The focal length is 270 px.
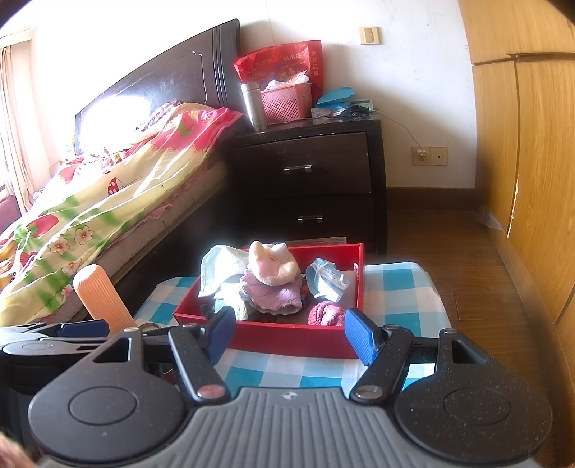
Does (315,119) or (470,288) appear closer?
(470,288)

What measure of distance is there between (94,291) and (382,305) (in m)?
0.431

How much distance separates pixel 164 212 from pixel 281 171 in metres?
0.399

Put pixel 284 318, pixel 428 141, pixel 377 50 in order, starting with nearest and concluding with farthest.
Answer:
pixel 284 318, pixel 377 50, pixel 428 141

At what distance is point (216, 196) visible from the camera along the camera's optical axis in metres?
0.876

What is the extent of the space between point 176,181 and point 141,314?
368mm

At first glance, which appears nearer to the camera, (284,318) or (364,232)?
(284,318)

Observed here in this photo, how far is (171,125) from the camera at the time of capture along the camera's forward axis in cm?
93.1

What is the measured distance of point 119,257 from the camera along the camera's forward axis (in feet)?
1.697

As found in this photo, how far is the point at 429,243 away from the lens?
3.058 feet

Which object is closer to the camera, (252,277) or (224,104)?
(252,277)

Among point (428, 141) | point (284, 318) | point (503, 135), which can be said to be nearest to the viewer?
point (284, 318)

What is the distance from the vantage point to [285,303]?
1.172 ft

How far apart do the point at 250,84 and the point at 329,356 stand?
873 millimetres

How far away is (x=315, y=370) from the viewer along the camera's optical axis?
338mm

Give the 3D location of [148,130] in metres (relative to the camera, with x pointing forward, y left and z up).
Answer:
(1.017, 0.647, 0.550)

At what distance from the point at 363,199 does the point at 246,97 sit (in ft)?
1.763

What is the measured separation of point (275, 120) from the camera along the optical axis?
930 millimetres

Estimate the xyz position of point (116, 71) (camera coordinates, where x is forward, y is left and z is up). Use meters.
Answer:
(1.144, 1.093, 1.136)

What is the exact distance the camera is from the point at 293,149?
0.799 meters

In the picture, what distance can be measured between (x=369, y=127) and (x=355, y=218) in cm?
30.7

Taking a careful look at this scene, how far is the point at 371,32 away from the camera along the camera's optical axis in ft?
2.592

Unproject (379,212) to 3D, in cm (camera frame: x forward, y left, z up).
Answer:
(83.7, -29.3, 12.7)
